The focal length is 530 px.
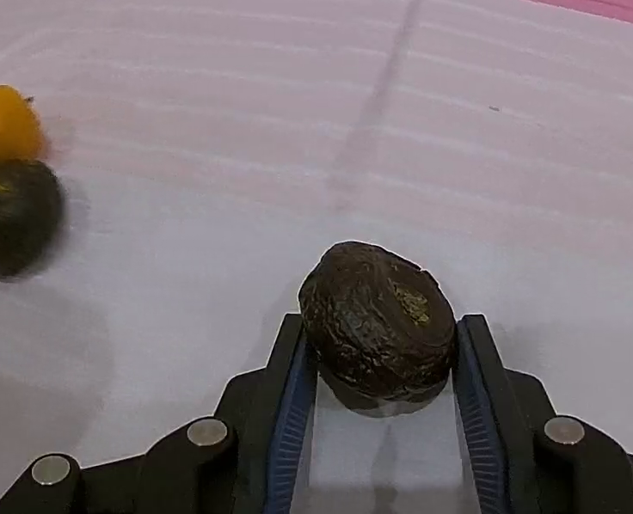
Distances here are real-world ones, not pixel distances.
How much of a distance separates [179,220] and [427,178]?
77mm

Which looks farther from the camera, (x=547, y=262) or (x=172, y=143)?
(x=172, y=143)

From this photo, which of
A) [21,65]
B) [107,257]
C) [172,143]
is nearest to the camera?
[107,257]

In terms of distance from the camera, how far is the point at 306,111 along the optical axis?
177 mm

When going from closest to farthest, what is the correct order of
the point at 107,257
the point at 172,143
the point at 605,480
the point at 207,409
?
the point at 605,480, the point at 207,409, the point at 107,257, the point at 172,143

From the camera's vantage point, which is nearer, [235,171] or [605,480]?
[605,480]

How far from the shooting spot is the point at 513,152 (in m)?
0.158

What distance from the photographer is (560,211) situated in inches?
5.72

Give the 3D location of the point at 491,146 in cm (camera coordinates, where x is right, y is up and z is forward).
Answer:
(5.6, 3.5, 16.1)

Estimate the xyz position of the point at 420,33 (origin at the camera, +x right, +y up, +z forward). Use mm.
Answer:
(40, 88, 194)

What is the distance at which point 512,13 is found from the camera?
7.76 inches

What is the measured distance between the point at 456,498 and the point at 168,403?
74 millimetres

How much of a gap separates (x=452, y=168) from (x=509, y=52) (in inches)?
2.59

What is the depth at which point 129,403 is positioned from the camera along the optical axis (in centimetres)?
13.0

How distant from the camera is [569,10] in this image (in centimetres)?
19.6

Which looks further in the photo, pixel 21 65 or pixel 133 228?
pixel 21 65

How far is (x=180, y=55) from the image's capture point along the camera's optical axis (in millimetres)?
202

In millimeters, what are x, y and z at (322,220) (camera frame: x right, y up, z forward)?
(2, 11, 153)

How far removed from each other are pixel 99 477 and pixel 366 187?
11.1 cm

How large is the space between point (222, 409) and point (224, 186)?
0.087 meters

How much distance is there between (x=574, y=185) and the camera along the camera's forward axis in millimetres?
150

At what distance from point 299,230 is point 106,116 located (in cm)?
9.6

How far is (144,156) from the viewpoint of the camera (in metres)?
0.174
